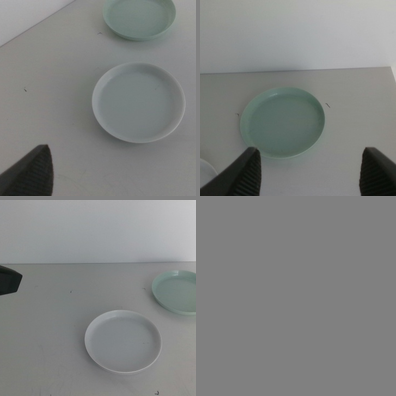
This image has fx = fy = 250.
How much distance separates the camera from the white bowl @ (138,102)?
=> 52.5 centimetres
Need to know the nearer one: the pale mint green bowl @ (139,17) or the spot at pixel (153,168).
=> the spot at pixel (153,168)
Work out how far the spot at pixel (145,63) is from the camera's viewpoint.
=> 54.9 centimetres
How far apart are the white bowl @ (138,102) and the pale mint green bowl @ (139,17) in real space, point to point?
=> 27.7 centimetres
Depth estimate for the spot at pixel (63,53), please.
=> 63.4 centimetres
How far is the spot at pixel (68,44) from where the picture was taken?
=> 64.9 centimetres
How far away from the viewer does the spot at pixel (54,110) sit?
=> 53.9 centimetres
